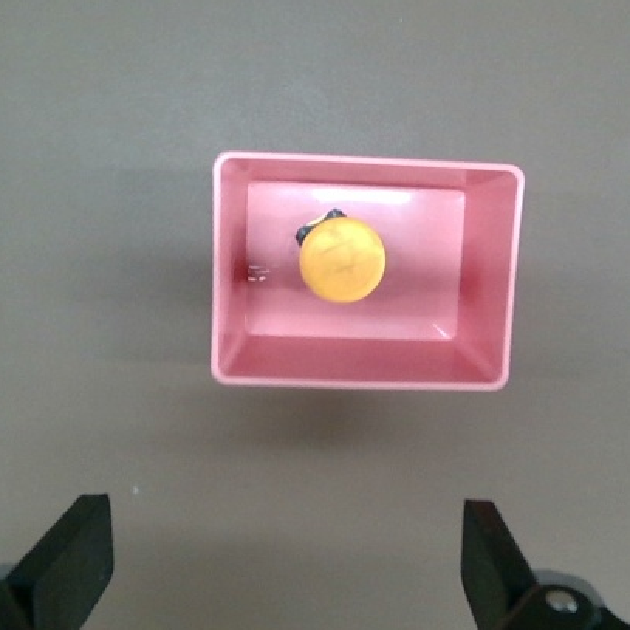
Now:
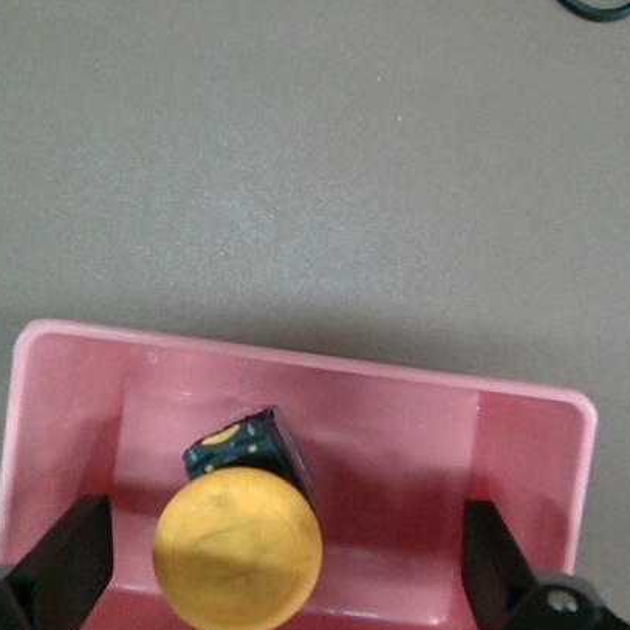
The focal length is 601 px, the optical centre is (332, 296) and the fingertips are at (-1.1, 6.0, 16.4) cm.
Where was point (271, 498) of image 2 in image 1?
[358, 228]
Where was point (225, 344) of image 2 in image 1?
[322, 155]
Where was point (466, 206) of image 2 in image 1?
[448, 74]
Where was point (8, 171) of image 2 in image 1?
[154, 80]
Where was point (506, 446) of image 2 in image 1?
[480, 216]
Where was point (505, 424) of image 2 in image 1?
[478, 204]
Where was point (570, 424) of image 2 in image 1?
[509, 186]
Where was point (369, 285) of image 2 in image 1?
[389, 131]
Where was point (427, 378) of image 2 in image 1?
[434, 164]
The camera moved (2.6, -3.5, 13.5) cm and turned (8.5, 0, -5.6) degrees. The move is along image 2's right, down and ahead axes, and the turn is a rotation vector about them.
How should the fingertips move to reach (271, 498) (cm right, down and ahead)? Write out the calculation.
Match in image 1: (358, 228)
Lens distortion: small
With the camera's turn undone = (358, 228) rotated by (-8.5, 0, 5.6) degrees = (360, 320)
Parallax in y = 320 - 498 = -178 px
Pixels from centre = 320 - 296 = 24 px
Depth = (focal length × move down - pixels from centre × move ahead) / parallax = (601 × (-3.5) - 24 × 13.5) / (-178) = (-2103.5 - 324) / (-178) = -2427.5 / (-178) = 13.6 cm
Right of the camera = (x - centre x) × depth / focal length = (271 - 332) × 13.6 / 601 = -1.4 cm
Down from the camera = (y - centre y) × depth / focal length = (498 - 296) × 13.6 / 601 = 4.6 cm
Offset = (right, down, depth) - fingertips = (-1.4, 4.6, 13.6) - (-1.1, 6.0, 16.4) = (-0.3, -1.4, -2.8) cm
If I closed now, would that point be between the fingertips? maybe
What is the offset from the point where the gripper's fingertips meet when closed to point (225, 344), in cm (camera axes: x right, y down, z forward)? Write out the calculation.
Match in image 1: (322, 155)
Lens distortion: small
With the camera's turn undone = (322, 155) rotated by (-8.5, 0, 5.6) degrees = (331, 246)
Parallax in x = 331 - 225 = 106 px
Pixels from centre = 331 - 332 = -1 px
Depth = (focal length × move right - pixels from centre × move ahead) / parallax = (601 × 2.6 - (-1) × 13.5) / 106 = (1562.6 - (-13.5)) / 106 = 1576.1 / 106 = 14.9 cm
Right of the camera = (x - centre x) × depth / focal length = (225 - 332) × 14.9 / 601 = -2.7 cm
Down from the camera = (y - centre y) × depth / focal length = (344 - 296) × 14.9 / 601 = 1.2 cm
Offset = (right, down, depth) - fingertips = (-2.7, 1.2, 14.9) - (-1.1, 6.0, 16.4) = (-1.6, -4.8, -1.5) cm
If I closed now, would that point be between the fingertips? no
